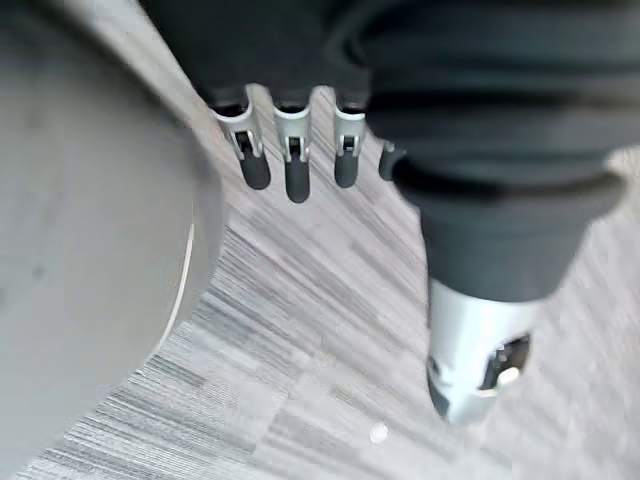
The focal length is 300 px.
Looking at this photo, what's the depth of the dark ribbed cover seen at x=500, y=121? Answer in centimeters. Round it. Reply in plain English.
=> The camera sees the dark ribbed cover seen at x=500, y=121 at a depth of 5 cm.
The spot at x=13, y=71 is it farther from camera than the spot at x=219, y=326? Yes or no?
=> no
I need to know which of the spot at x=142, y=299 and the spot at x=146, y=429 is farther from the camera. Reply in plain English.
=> Of the spot at x=142, y=299 and the spot at x=146, y=429, the one sitting further away is the spot at x=146, y=429.
